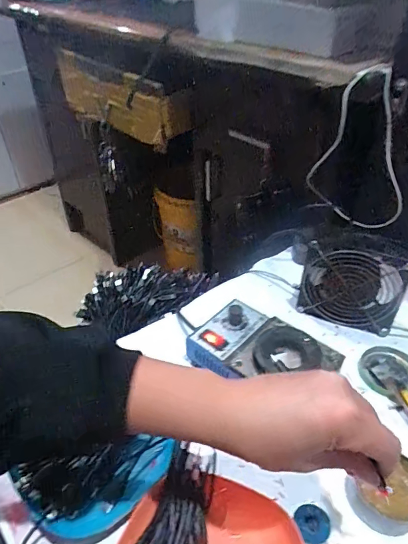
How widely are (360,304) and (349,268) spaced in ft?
0.175

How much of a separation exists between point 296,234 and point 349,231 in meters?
0.078

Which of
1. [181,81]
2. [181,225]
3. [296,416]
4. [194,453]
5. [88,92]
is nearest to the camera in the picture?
[296,416]

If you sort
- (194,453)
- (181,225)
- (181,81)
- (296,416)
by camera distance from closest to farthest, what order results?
1. (296,416)
2. (194,453)
3. (181,81)
4. (181,225)

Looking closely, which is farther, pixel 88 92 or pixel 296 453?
pixel 88 92

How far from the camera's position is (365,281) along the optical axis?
496 mm

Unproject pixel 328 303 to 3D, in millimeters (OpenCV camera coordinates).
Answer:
(160, 40, 531)

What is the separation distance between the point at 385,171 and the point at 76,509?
21.32 inches

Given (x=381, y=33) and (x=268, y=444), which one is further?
(x=381, y=33)

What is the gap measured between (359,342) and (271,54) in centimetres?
40.6

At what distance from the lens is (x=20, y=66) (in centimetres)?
134.5

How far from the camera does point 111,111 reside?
916 mm

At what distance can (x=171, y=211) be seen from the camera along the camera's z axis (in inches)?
50.02

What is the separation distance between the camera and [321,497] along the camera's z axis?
37.3 centimetres

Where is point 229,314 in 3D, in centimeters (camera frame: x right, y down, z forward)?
(3.0, 5.0, 48.8)

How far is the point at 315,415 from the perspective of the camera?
0.253 meters

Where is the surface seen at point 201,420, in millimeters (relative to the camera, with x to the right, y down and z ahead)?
(-1, 96, 268)

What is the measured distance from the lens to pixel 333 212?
0.622 meters

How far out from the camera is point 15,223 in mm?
1608

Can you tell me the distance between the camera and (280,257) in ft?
2.135

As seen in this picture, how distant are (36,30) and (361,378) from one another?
116.2 centimetres

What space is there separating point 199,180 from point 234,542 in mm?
942

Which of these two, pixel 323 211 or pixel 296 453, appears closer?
pixel 296 453
